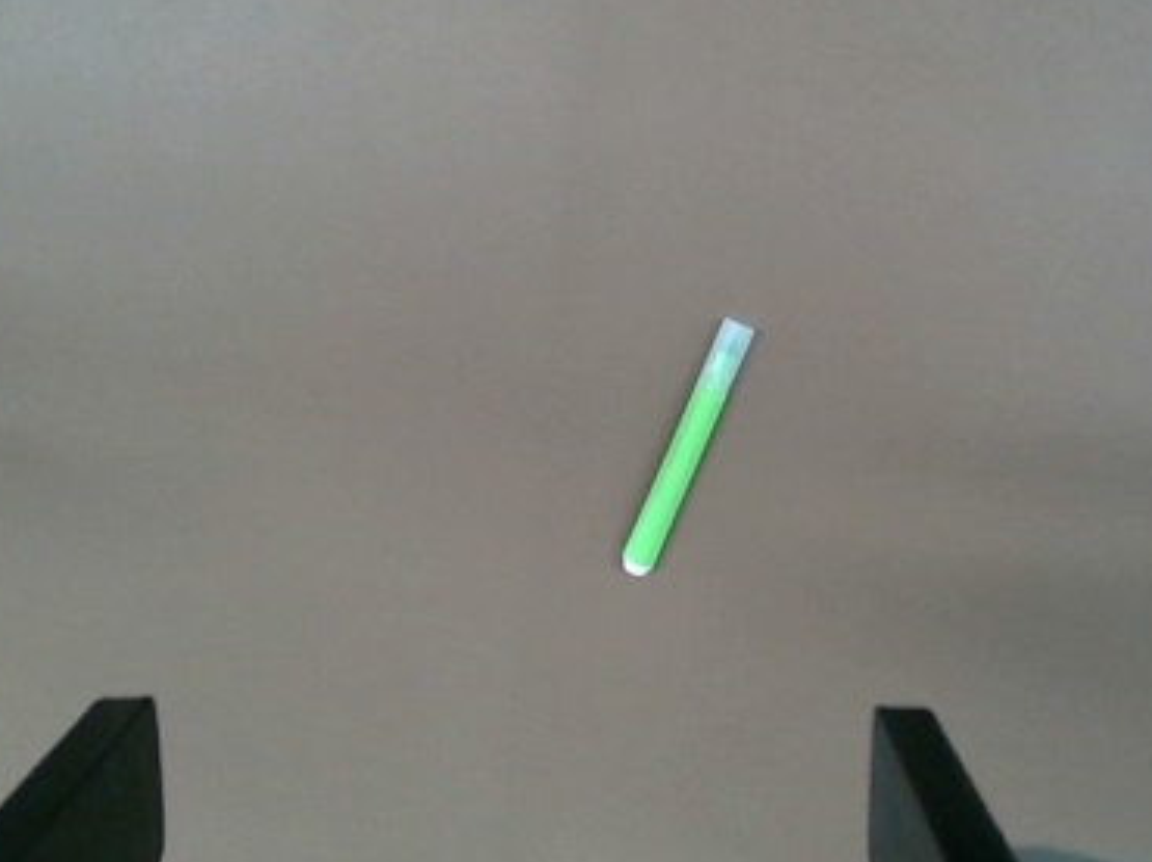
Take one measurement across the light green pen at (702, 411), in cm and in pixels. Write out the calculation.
Actual size: about 13.3 cm
Opposite edges: (632, 575), (740, 323)
Size in pixels = sqrt((740 - 632)^2 + (575 - 323)^2) = 274 px
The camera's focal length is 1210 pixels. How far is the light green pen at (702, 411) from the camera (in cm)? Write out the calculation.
Depth = focal length * actual size / size in pixels = 1210 * 13.3 / 274 = 58.7 cm
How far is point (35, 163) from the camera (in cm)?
58.6
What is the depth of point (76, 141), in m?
0.58
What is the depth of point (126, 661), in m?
0.62
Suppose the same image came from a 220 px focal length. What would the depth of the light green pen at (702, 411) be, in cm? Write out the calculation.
Depth = focal length * actual size / size in pixels = 220 * 13.3 / 274 = 10.7 cm
